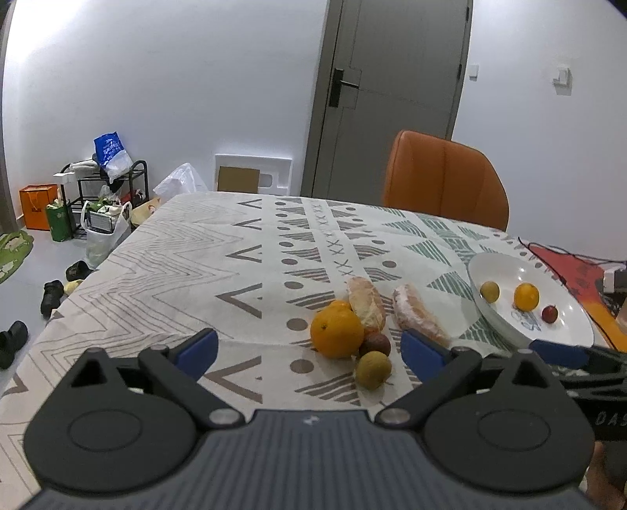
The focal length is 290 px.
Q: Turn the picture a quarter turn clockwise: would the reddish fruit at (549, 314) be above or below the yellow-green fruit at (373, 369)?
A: below
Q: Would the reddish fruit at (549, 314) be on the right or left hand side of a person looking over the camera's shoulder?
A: right
